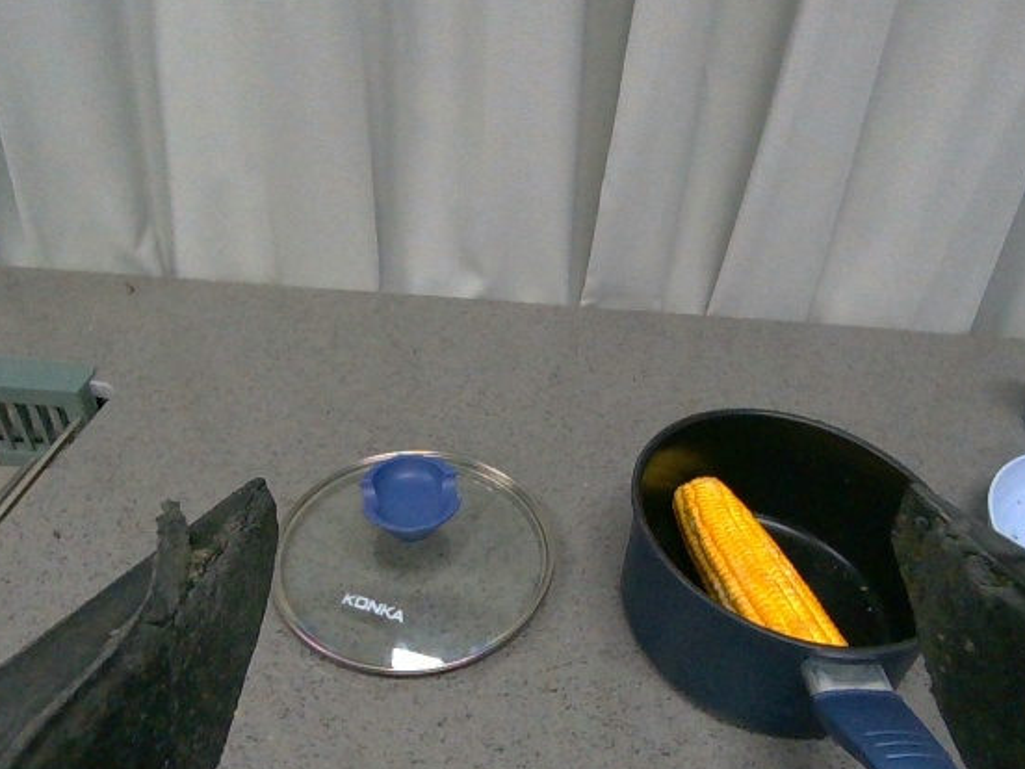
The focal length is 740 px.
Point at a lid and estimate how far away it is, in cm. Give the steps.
Position in the image: (415, 563)
Edge pixels: (413, 452), (413, 673)
Apparent size = 673 - 452 = 221 px
Actual size ≈ 12.4 cm
Distance = focal length * actual size / apparent size = 740 * 12.4 / 221 = 41.5 cm
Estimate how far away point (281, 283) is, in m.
0.72
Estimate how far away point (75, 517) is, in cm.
46.2
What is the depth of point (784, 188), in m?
0.64
